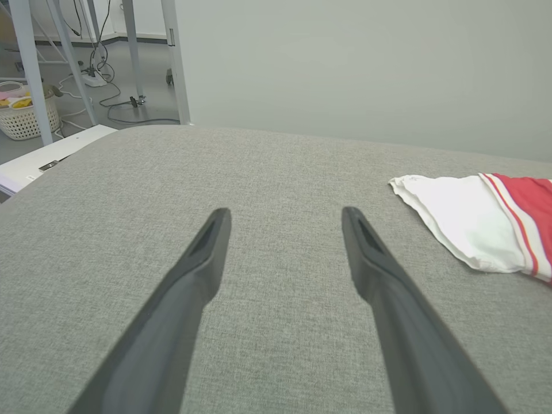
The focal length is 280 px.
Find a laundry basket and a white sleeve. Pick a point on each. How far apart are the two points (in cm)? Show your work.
Laundry basket: pixel (15, 121), depth ~ 106.7 cm
White sleeve: pixel (455, 203), depth ~ 27.8 cm
Gap across the image ~ 123.9 cm
Depth gap = 106.7 - 27.8 = 78.9 cm
Straight-line distance = sqrt(gap across the image**2 + depth gap**2) = sqrt(123.9**2 + 78.9**2) = 146.9 cm
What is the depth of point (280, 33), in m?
0.55
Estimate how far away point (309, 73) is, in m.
0.59
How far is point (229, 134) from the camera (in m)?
0.41
